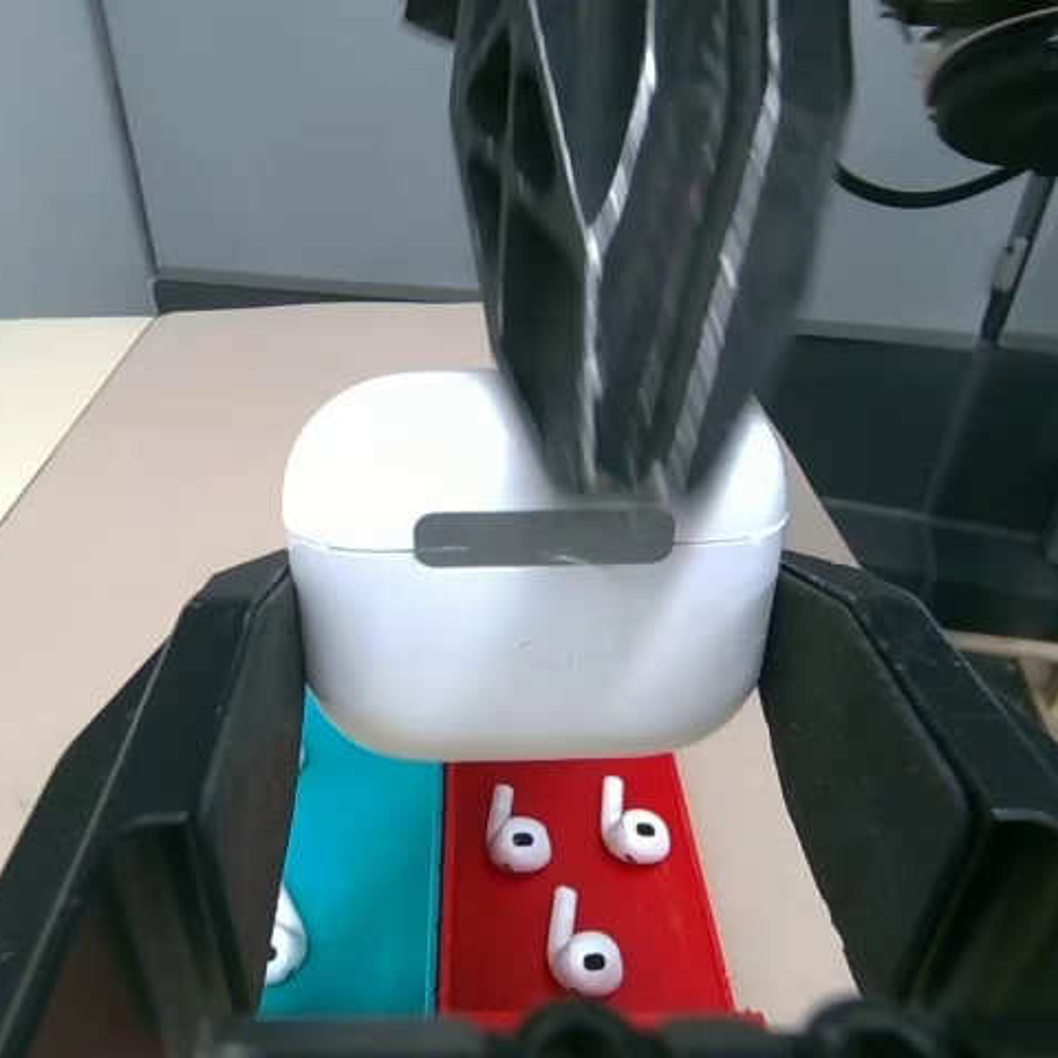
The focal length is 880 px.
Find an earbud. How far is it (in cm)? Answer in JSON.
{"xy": [587, 964], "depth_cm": 21.4}
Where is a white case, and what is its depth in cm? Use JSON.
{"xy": [479, 662], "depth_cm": 8.7}
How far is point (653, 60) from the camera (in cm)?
6.9
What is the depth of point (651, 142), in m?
0.069
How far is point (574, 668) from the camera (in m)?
0.087
